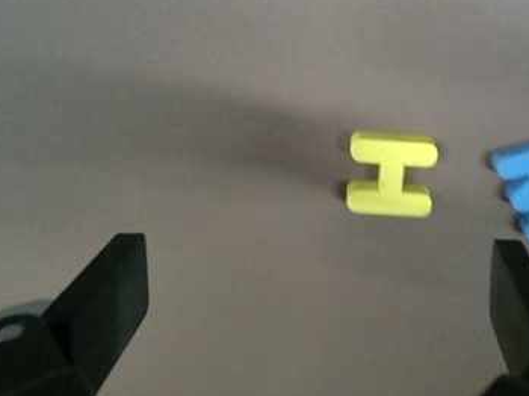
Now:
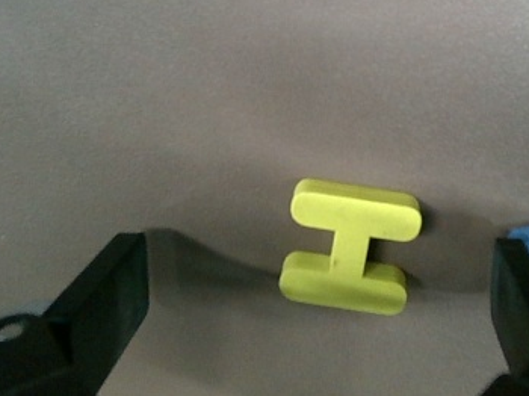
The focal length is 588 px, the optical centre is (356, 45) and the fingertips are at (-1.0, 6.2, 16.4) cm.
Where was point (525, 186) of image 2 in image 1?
[503, 123]
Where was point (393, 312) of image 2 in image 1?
[424, 215]
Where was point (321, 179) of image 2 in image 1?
[367, 130]
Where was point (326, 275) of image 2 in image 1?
[377, 194]
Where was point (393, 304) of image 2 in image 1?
[424, 210]
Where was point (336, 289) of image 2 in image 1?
[384, 203]
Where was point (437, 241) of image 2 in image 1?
[448, 163]
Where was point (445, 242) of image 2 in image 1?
[453, 164]
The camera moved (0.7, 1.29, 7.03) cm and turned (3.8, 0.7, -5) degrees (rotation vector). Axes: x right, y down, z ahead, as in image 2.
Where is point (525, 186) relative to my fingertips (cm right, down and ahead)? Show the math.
Match in image 1: (503, 123)
Lens distortion: small
Corrected for the turn = (503, 123) rotated by (-3.8, -0.7, 5) degrees = (488, 175)
Disparity in x = 488 - 525 = -37 px
Pixels from centre = 488 - 356 = 132 px
Depth = (focal length * move right - pixels from centre * move ahead) / disparity = (588 * 0.7 - 132 * 7.03) / (-37) = (411.6 - 927.96) / (-37) = -516.36 / (-37) = 14.0 cm
Right of the camera = (x - centre x) * depth / focal length = (525 - 356) * 14.0 / 588 = 4.0 cm
Down from the camera = (y - centre y) * depth / focal length = (186 - 45) * 14.0 / 588 = 3.4 cm
From the fingertips = (right, down, depth) - fingertips = (4.0, 3.4, 14.0) - (-1.0, 6.2, 16.4) = (5.0, -2.8, -2.4) cm
Would closing now pinch that exact spot? no
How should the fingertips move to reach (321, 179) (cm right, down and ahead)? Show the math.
Match in image 1: (367, 130)
Lens distortion: small
Corrected for the turn = (367, 130) rotated by (-3.8, -0.7, 5) degrees = (351, 171)
Disparity in x = 351 - 321 = 30 px
Pixels from centre = 351 - 356 = -5 px
Depth = (focal length * move right - pixels from centre * move ahead) / disparity = (588 * 0.7 - (-5) * 7.03) / 30 = (411.6 - (-35.15)) / 30 = 446.75 / 30 = 14.9 cm
Right of the camera = (x - centre x) * depth / focal length = (321 - 356) * 14.9 / 588 = -0.9 cm
Down from the camera = (y - centre y) * depth / focal length = (179 - 45) * 14.9 / 588 = 3.4 cm
From the fingertips = (right, down, depth) - fingertips = (-0.9, 3.4, 14.9) - (-1.0, 6.2, 16.4) = (0.1, -2.8, -1.5) cm
Would closing now pinch that exact spot? no
